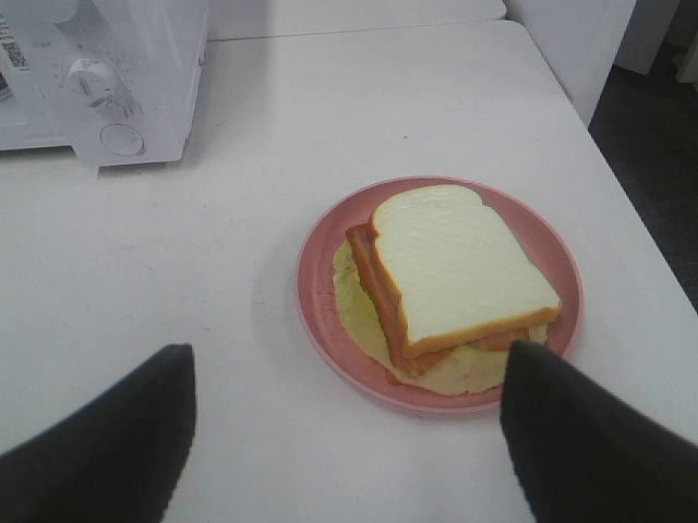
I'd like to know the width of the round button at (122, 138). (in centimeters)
3.5 centimeters

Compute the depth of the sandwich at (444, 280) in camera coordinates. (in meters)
0.372 meters

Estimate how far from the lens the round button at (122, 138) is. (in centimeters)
49.0 centimeters

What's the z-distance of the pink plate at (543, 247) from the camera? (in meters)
0.423 meters

